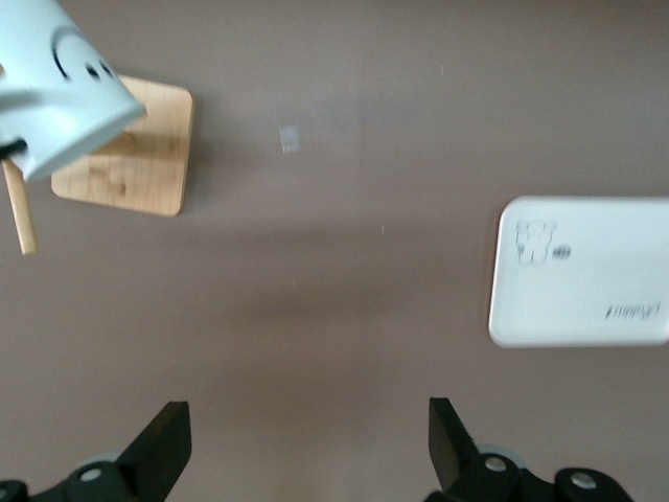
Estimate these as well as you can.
What's the spatial distance between the cup at 56,78 and the spot at pixel 415,383, in meters? Around 0.560 metres
Need depth of the cup at 56,78 from the camera. [meters] Around 0.255 metres
Find the depth of the spot at pixel 537,443. [meters] Around 0.659 metres
Please report the distance between the lens and the spot at pixel 558,305. [meters] Around 0.605 metres
